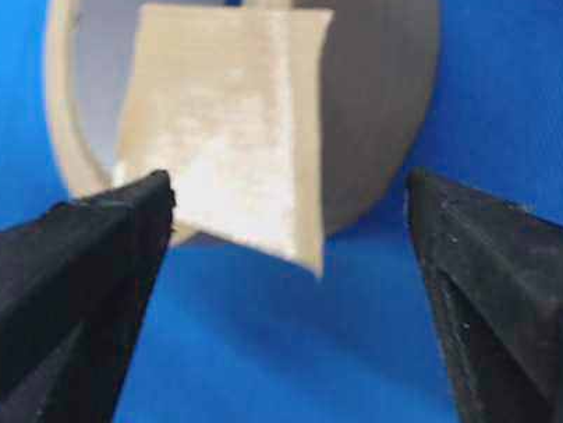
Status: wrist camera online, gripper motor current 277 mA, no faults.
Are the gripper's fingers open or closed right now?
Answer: The gripper is open, with a wide gap between its two fingers.
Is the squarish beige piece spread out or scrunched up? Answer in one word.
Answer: Spread
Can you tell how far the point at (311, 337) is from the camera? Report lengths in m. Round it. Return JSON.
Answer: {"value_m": 0.24}
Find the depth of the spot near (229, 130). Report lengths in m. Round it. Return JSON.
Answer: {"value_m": 0.19}
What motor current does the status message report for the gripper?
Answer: 277 mA
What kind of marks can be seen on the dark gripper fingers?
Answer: small pale specks
